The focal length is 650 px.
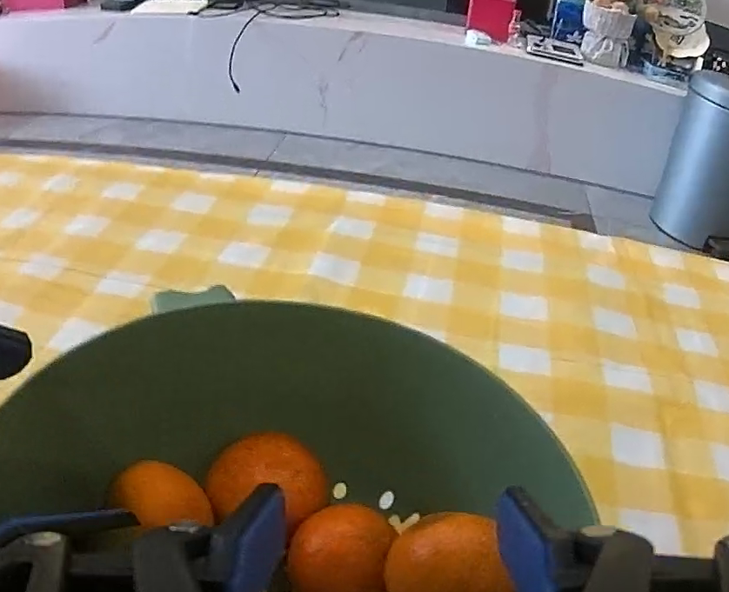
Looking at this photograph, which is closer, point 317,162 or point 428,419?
point 428,419

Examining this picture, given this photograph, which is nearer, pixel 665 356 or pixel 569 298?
pixel 665 356

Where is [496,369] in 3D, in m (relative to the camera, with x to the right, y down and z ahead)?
(0.072, 0.040, 0.352)

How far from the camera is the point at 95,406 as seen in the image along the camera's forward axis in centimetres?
22.0

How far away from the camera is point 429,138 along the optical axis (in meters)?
1.644

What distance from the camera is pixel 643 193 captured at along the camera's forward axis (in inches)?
63.21

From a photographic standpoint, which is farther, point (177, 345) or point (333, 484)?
point (333, 484)

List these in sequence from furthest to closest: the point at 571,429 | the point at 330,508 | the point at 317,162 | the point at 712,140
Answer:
the point at 317,162 → the point at 712,140 → the point at 571,429 → the point at 330,508

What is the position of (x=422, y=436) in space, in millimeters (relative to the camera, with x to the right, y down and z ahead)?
(22, 53, 243)

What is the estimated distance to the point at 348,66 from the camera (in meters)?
1.577

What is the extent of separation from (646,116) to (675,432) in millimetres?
1401

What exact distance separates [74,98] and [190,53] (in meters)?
0.403

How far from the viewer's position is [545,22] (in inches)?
65.75

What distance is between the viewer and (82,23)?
1.591m

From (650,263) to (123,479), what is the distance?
0.410 meters

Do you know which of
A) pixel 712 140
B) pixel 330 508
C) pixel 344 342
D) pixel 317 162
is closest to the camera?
pixel 330 508

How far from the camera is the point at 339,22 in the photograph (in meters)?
1.580

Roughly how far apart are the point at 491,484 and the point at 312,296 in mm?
197

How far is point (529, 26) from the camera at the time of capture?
5.444ft

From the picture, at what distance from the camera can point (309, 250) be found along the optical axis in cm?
43.5

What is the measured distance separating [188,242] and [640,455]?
0.312 meters

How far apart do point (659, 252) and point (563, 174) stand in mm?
1208

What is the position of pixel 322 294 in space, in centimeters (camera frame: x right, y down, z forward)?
(-2.6, -0.1, 39.5)
